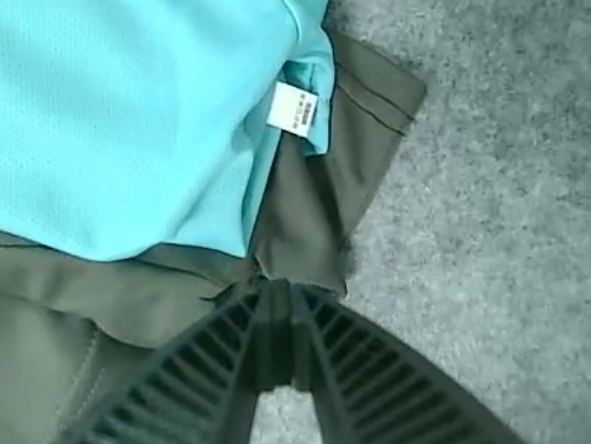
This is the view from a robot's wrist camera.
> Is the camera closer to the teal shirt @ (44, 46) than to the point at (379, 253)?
Yes.
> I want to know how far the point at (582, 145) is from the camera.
8.4 in.
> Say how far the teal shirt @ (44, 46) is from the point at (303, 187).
3.2 in.
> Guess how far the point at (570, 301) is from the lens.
8.7 in.
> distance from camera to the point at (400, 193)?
8.8 in.
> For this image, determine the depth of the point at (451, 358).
9.0 in.
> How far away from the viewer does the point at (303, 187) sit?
8.3 in.
